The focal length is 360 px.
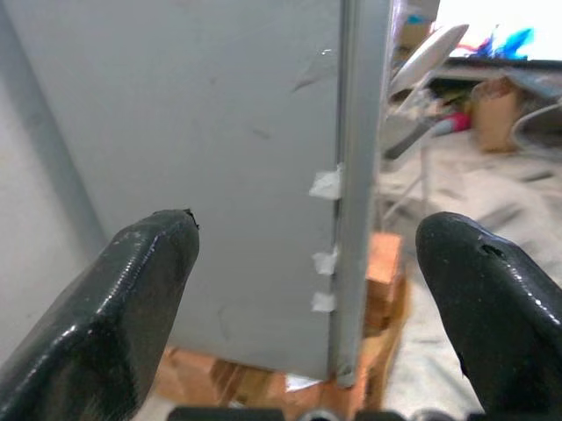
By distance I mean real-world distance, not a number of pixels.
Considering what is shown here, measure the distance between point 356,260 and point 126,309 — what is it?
42.4 cm

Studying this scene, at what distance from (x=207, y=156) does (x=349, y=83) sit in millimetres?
185

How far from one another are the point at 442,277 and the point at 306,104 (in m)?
0.295

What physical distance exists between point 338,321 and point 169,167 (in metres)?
0.330

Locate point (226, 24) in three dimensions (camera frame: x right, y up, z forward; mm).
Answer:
(-54, 176, 333)

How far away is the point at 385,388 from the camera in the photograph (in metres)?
0.855

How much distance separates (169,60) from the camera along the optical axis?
0.370 metres

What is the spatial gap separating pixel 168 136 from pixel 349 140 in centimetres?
21.5

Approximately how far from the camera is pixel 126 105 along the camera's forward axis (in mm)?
419

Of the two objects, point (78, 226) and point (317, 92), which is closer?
point (317, 92)

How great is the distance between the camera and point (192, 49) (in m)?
0.357

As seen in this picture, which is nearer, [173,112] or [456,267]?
[456,267]

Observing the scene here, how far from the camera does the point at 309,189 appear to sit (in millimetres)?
412

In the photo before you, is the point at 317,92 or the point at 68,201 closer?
the point at 317,92

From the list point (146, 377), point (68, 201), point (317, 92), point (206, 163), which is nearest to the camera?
point (146, 377)

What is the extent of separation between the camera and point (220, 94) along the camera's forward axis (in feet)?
1.232

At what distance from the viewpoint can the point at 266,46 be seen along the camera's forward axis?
1.100 ft

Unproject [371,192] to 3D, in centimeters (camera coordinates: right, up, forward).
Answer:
(9.8, 2.1, 40.0)

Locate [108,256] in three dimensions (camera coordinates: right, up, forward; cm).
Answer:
(-3.4, -0.9, 6.8)

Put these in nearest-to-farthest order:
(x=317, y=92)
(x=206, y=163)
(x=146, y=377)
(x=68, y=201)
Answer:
1. (x=146, y=377)
2. (x=317, y=92)
3. (x=206, y=163)
4. (x=68, y=201)

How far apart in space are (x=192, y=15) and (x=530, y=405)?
37.7 centimetres

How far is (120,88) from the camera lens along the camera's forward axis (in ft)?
1.334

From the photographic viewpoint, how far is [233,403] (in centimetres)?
75.6
